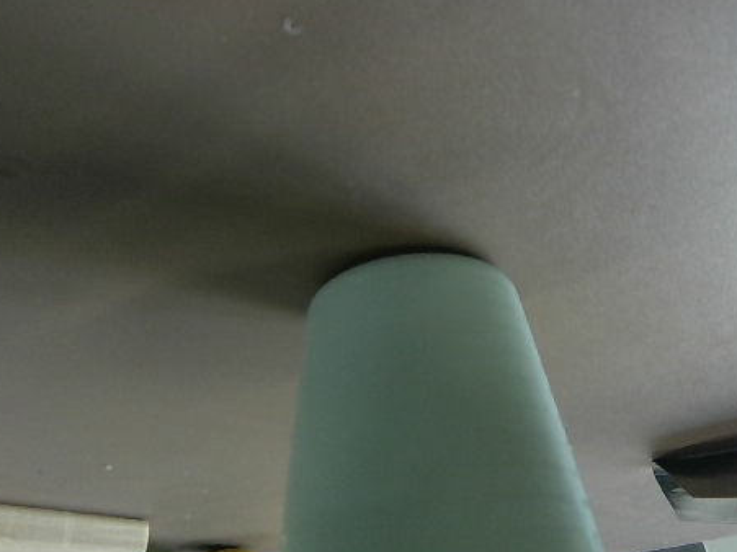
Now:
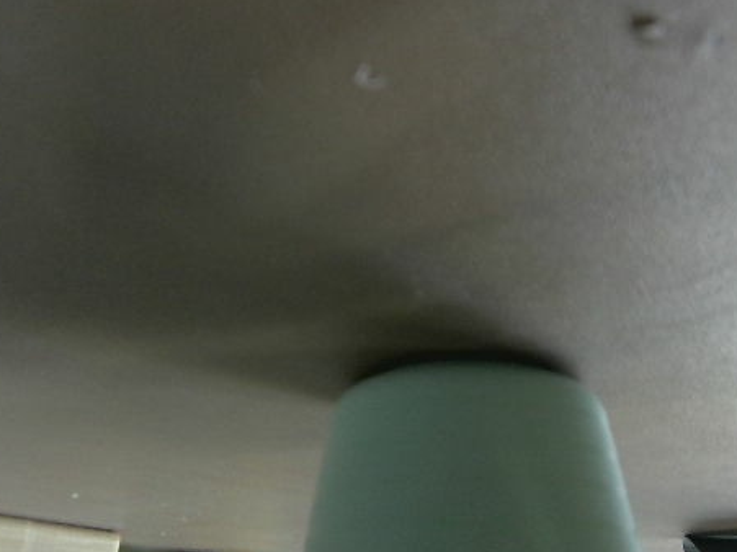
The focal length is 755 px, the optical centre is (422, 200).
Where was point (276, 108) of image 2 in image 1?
[240, 54]
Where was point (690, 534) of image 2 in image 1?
[657, 458]
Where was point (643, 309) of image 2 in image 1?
[517, 193]
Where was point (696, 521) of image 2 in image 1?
[656, 439]
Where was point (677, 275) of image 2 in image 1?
[528, 158]
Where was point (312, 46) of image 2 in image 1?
[256, 10]
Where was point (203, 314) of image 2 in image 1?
[206, 234]
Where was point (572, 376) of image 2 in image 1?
[487, 261]
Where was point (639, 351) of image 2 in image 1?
[530, 235]
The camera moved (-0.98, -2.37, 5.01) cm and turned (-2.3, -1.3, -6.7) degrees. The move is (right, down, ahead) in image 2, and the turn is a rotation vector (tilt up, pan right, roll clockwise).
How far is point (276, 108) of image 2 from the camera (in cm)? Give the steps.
Match in image 1: (240, 54)
Lens distortion: small
Without the rotation = (240, 54) rotated by (2.3, 1.3, 6.7) degrees = (276, 4)
Disparity in y = 4 - 108 = -104 px
Pixels from centre = 4 - 200 = -196 px
Depth = (focal length * move down - pixels from centre * move ahead) / disparity = (755 * (-2.37) - (-196) * 5.01) / (-104) = (-1789.35 - (-981.96)) / (-104) = -807.39 / (-104) = 7.8 cm
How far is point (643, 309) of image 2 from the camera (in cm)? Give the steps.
Match in image 1: (517, 193)
Lens distortion: small
Without the rotation = (517, 193) rotated by (2.3, 1.3, 6.7) degrees = (536, 175)
Disparity in y = 175 - 309 = -134 px
Pixels from centre = 175 - 200 = -25 px
Depth = (focal length * move down - pixels from centre * move ahead) / disparity = (755 * (-2.37) - (-25) * 5.01) / (-134) = (-1789.35 - (-125.25)) / (-134) = -1664.1 / (-134) = 12.4 cm
